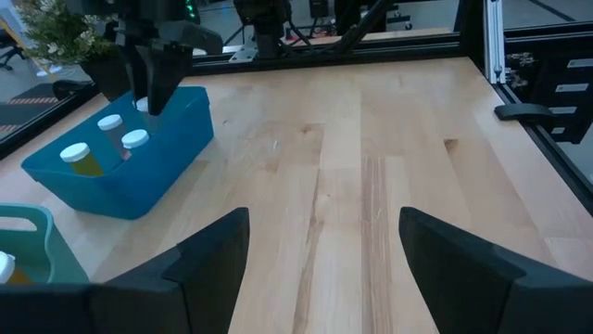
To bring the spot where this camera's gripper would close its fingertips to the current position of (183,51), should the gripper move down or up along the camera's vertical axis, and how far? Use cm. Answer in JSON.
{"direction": "up", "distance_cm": 14.7}

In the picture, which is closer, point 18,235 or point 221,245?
point 221,245

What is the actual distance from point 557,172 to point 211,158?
1.218ft

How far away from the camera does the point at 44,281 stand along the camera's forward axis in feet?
0.842

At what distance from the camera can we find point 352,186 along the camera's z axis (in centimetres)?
30.7

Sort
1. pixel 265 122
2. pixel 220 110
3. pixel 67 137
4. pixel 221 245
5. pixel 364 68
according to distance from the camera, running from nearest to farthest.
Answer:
pixel 221 245, pixel 67 137, pixel 265 122, pixel 220 110, pixel 364 68

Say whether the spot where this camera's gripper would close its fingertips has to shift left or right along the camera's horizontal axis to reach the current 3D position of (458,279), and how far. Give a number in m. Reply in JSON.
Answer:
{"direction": "right", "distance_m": 0.029}

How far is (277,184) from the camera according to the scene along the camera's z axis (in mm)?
325

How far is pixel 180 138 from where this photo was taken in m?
0.347

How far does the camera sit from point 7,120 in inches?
109.18

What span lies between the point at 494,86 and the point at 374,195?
286mm

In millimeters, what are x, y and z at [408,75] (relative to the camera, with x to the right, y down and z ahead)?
(179, -154, 489)

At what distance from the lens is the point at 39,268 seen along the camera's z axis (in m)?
0.263

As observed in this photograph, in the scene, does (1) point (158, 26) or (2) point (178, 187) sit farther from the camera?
(2) point (178, 187)

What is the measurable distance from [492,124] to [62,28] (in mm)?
630

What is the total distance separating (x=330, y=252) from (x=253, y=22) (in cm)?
47.6

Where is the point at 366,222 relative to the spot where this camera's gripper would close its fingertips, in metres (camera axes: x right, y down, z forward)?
(0.050, 0.028, 0.159)

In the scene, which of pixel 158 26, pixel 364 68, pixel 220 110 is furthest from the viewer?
pixel 364 68

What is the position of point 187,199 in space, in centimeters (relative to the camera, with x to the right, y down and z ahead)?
(-12.1, 3.2, 32.5)

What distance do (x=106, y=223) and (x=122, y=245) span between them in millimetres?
47

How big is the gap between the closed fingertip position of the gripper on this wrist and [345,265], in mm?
143

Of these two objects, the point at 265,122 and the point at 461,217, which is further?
the point at 265,122

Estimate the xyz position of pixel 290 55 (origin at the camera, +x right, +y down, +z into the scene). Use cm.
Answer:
(-1.6, -22.1, 57.8)

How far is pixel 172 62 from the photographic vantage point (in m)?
0.324

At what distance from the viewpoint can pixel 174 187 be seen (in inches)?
13.55

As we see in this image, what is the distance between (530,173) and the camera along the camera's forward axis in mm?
288

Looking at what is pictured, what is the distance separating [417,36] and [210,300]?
62.6 cm
